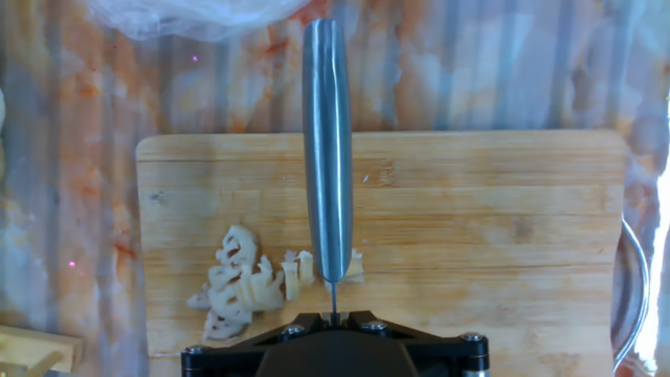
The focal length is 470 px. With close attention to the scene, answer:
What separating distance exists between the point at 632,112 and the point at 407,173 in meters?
0.169

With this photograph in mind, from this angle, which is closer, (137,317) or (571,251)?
(571,251)

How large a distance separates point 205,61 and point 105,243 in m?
0.154

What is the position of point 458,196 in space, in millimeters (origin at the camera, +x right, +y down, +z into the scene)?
(83, 1, 331)

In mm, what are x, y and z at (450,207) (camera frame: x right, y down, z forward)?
(78, 9, 332)

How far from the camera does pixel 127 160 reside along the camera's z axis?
34.7cm

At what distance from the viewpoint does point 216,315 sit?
1.101 ft

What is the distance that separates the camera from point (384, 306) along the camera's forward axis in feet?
1.115

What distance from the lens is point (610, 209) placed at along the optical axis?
33.2 cm

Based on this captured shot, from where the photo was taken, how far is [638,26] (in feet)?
1.095

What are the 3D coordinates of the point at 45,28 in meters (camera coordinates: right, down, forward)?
(-0.209, -0.118, 0.337)

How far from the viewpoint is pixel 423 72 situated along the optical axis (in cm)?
33.9

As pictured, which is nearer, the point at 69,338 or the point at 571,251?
the point at 571,251

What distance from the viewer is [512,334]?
0.342 metres

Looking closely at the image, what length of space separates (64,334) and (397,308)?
0.831 feet

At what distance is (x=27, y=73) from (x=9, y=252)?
133 millimetres

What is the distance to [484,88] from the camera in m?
0.339

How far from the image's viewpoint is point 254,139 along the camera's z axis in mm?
328

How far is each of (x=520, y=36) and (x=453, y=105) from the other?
0.066 m

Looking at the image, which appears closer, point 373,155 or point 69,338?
point 373,155

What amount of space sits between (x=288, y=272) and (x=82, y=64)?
0.688 feet
